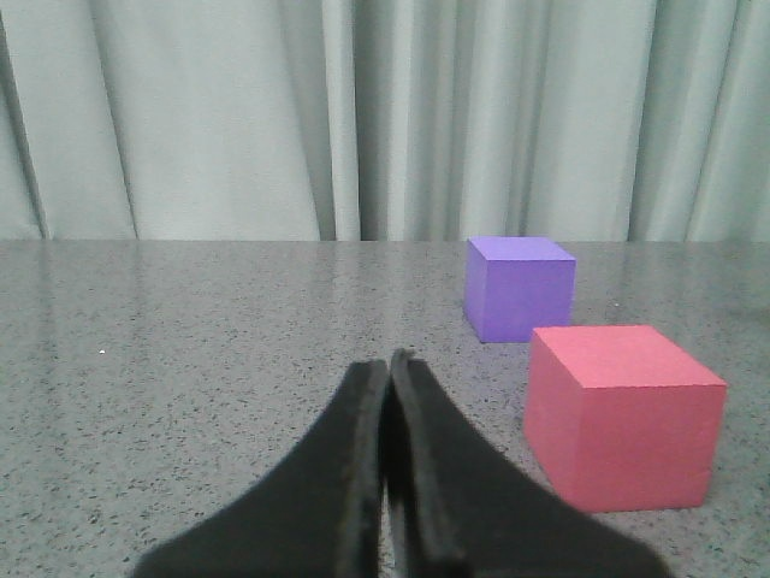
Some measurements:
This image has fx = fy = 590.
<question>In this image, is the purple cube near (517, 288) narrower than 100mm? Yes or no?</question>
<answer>yes</answer>
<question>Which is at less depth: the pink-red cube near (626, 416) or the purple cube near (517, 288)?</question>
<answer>the pink-red cube</answer>
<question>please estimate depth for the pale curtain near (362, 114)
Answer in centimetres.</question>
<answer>~64.7cm</answer>
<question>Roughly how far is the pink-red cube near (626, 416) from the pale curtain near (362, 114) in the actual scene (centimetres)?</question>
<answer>~48.3cm</answer>
